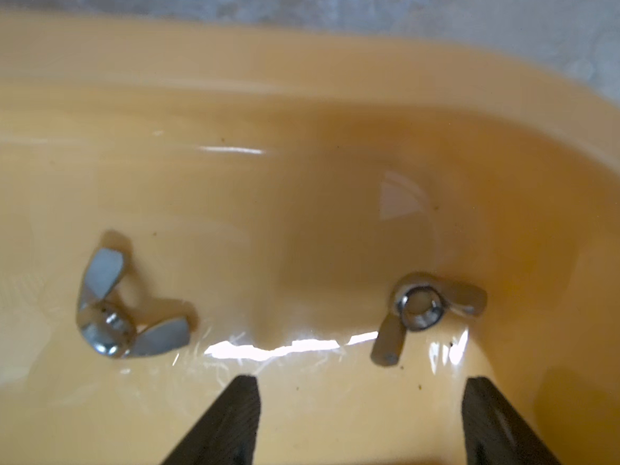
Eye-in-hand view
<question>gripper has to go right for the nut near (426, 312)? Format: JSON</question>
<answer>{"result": true}</answer>
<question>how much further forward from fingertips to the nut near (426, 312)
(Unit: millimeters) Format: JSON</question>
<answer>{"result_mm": 20}</answer>
